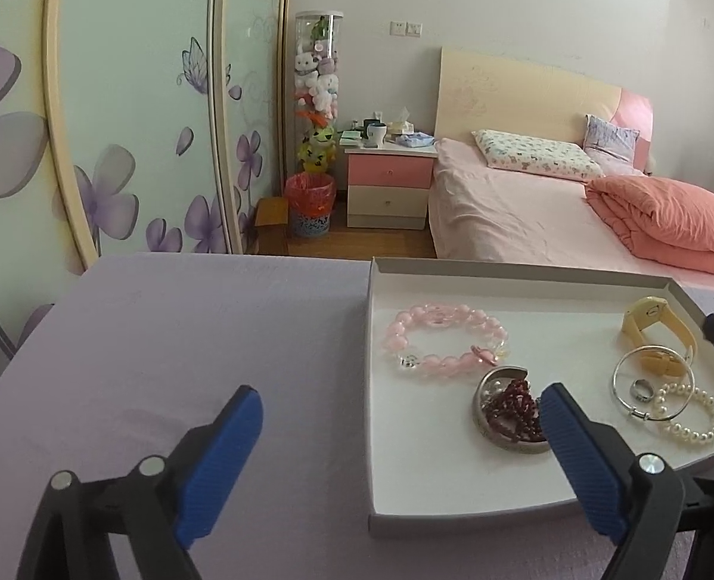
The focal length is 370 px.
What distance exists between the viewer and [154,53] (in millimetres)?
729

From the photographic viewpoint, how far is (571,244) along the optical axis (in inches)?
40.99

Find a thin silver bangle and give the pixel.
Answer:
(651, 383)

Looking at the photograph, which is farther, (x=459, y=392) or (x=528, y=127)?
(x=528, y=127)

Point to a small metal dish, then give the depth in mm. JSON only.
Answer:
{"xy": [508, 416], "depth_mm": 199}

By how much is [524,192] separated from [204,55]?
1.349m

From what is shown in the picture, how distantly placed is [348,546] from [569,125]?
2342 mm

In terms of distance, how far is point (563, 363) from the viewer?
241 mm

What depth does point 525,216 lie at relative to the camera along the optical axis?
1.189m

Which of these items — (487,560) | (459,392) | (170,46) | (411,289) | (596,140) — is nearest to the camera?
(487,560)

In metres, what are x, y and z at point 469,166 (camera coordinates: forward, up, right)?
(1.591, 0.586, 0.516)

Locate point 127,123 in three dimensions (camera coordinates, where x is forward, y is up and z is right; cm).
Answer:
(71.0, 40.7, -58.5)

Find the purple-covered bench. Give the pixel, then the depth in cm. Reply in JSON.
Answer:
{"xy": [195, 332], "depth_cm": 27.2}

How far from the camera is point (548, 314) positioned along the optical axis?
286 millimetres

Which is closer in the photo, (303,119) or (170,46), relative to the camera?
(170,46)

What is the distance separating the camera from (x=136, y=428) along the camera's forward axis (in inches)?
7.73

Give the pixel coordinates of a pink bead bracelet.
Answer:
[443, 341]

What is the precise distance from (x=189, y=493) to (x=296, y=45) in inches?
81.84

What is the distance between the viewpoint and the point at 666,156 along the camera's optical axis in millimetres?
1796

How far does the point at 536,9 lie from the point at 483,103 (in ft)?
2.367

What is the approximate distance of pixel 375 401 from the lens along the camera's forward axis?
0.723 feet
